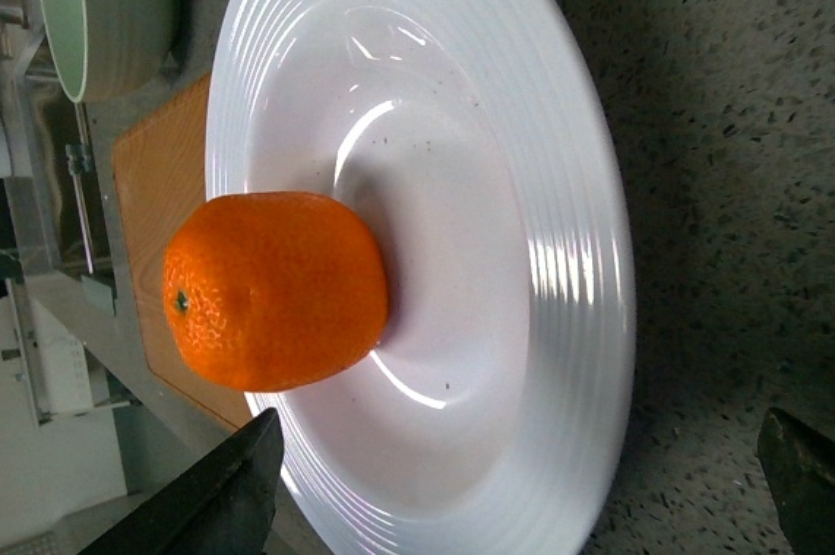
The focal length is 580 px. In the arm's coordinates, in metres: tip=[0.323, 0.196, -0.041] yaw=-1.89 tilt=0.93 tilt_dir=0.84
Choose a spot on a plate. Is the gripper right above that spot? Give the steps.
Plate: pixel (399, 75)
Going straight down, the gripper lands at: (587, 396)
Error right in the picture ≈ -0.089 m
Error up in the picture ≈ 0.072 m
Picture right, in the arm's axes = (cos(yaw), sin(yaw)) = (cos(-1.89), sin(-1.89)) = (-0.314, -0.949)
Picture up, in the arm's axes = (-sin(yaw), cos(yaw)) = (0.949, -0.314)
Move = error right × picture right + error up × picture up = -0.089 × (-0.314, -0.949) + 0.072 × (0.949, -0.314) = (0.096, 0.062) m
New position = tip + move = (0.323, 0.196) + (0.096, 0.062) = (0.419, 0.258) m
Distance to move = √(0.096² + 0.062²) = 0.114 m
Lined up (within 0.02 m)? 0.114 ≥ 0.02, so no
